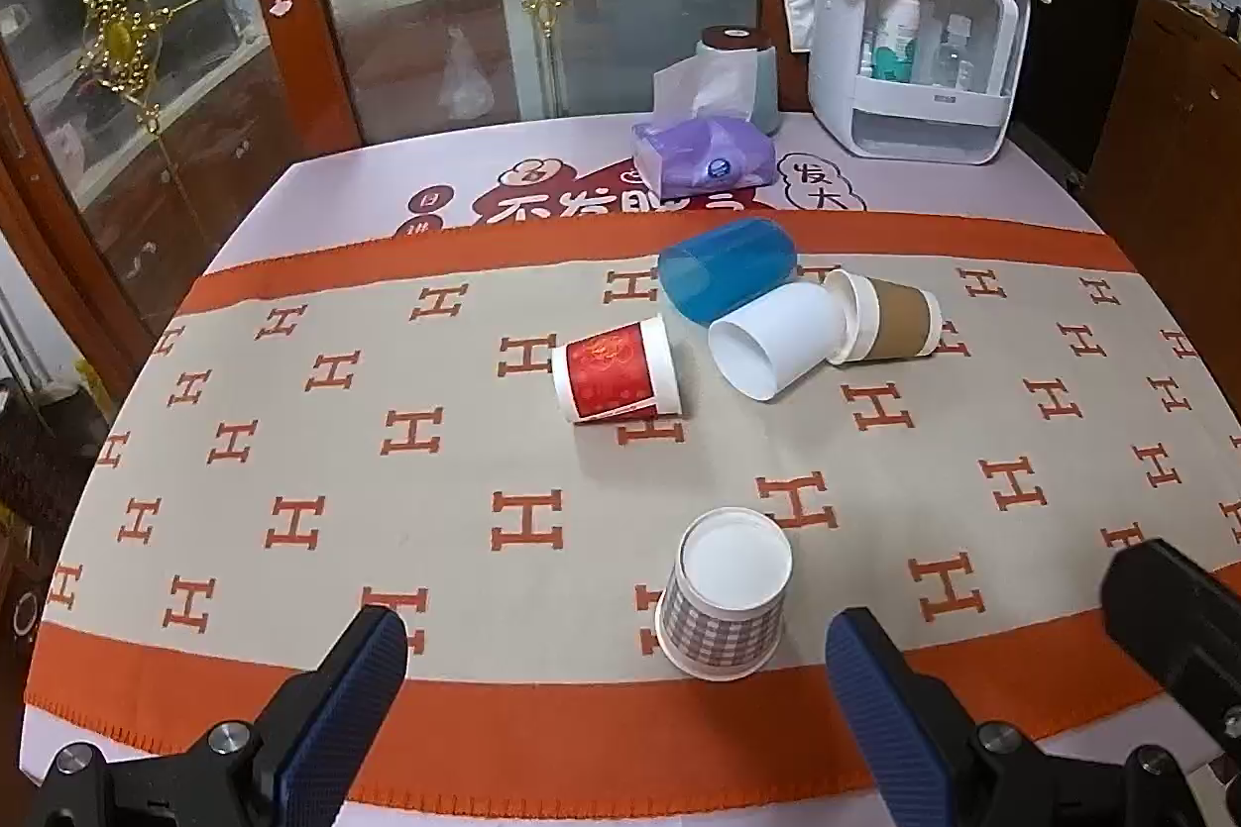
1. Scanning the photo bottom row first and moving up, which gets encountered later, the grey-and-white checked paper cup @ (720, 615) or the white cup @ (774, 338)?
the white cup
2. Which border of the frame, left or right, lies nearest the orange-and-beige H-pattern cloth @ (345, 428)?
left
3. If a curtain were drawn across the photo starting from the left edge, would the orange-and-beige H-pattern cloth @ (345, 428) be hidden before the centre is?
yes
